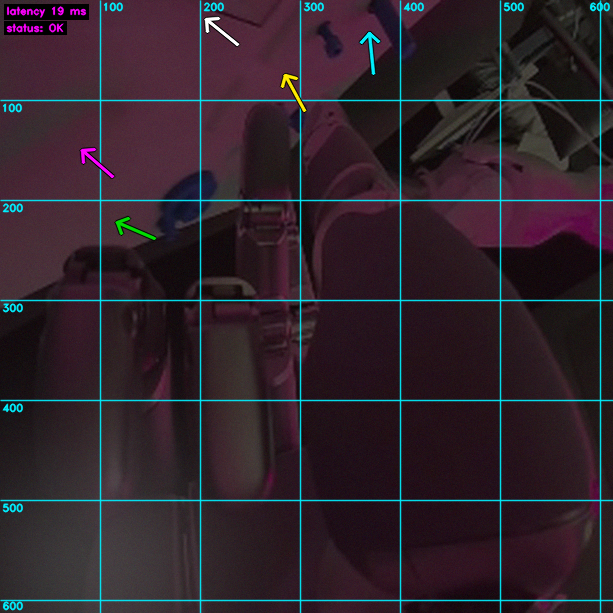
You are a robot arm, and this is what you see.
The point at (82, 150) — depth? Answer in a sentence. Its depth is about 15.3cm.
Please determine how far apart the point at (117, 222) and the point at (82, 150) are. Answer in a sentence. I'd say 10.6cm.
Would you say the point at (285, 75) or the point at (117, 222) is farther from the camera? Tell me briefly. the point at (117, 222)
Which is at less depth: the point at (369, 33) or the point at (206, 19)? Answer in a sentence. The point at (206, 19) is nearer.
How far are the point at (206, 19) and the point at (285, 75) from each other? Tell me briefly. Around 9.7cm.
